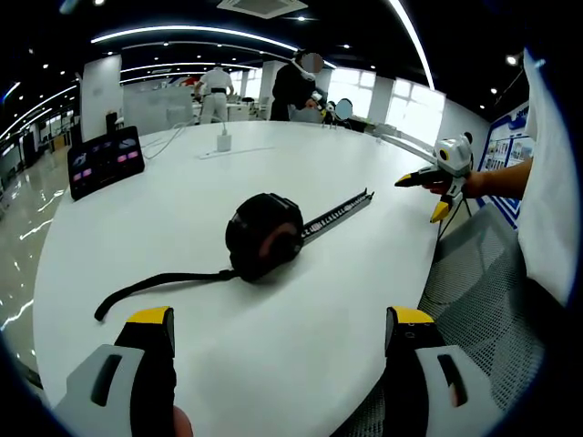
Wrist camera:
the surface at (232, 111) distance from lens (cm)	273
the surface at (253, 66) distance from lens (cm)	497
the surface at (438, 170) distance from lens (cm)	31
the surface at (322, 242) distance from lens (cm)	28
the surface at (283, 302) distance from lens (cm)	19
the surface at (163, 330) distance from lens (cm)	7
